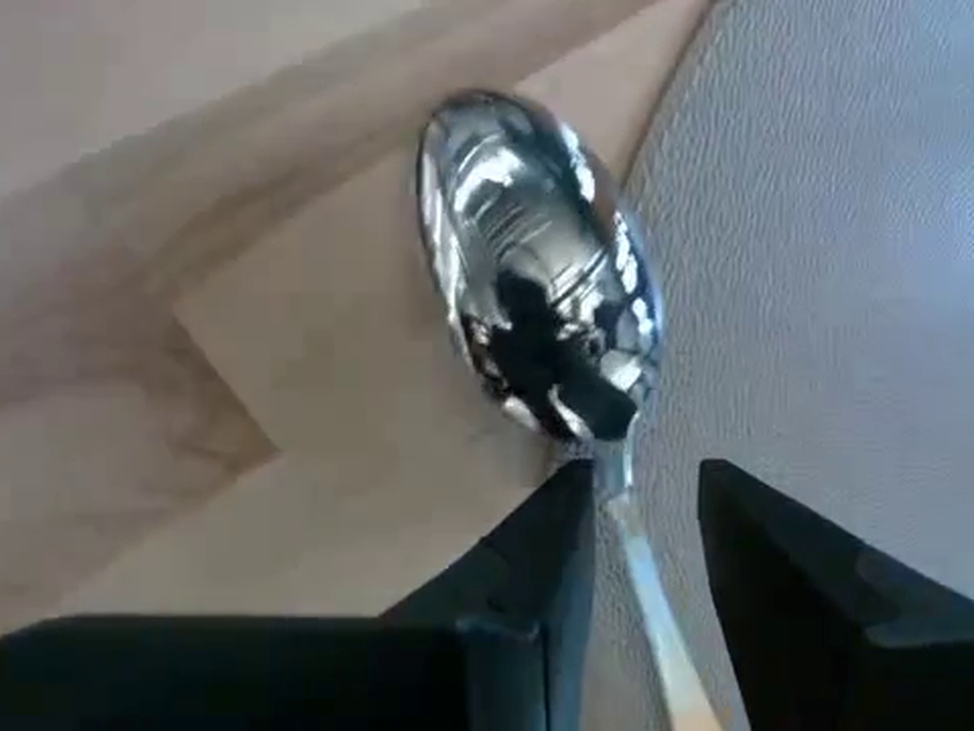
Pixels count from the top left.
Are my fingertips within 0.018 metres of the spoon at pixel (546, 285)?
nope
